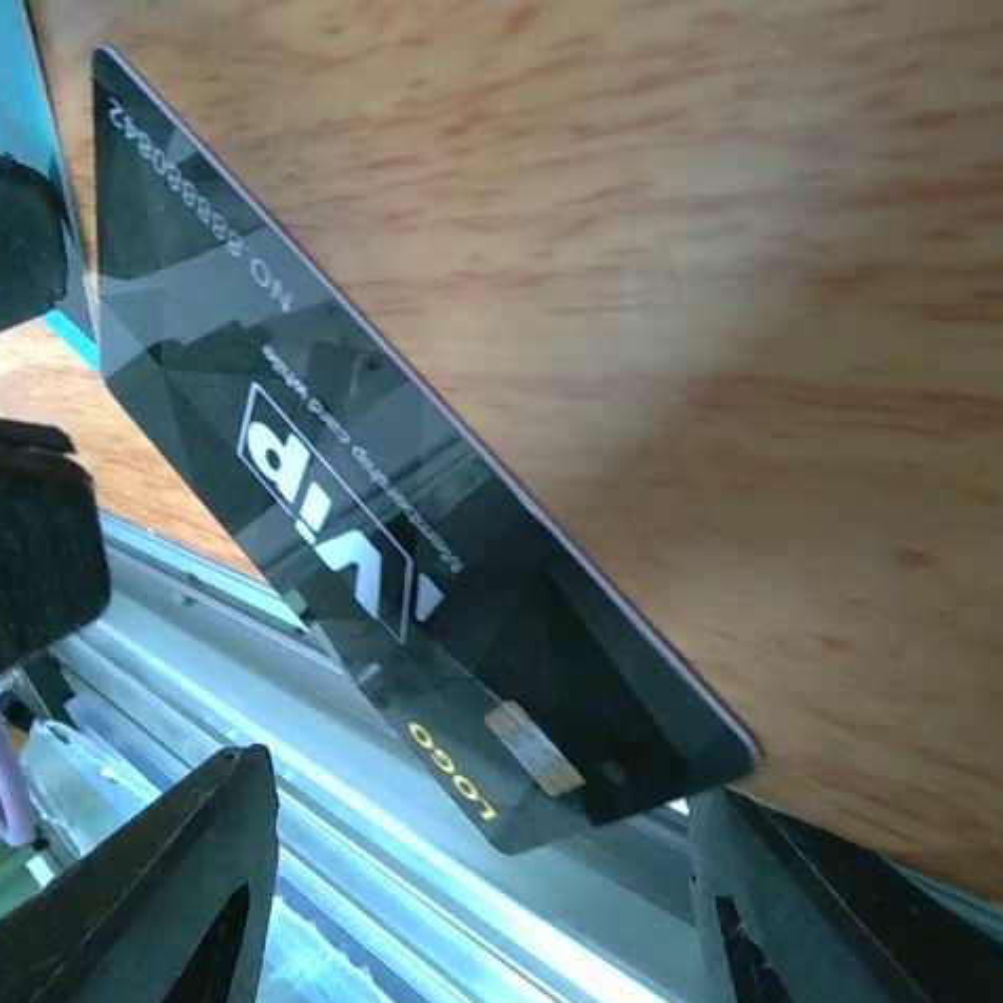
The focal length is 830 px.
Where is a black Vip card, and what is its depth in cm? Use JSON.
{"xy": [538, 696], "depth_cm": 8.1}
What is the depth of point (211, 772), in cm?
8.6
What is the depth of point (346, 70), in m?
0.057
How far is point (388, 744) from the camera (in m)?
0.135
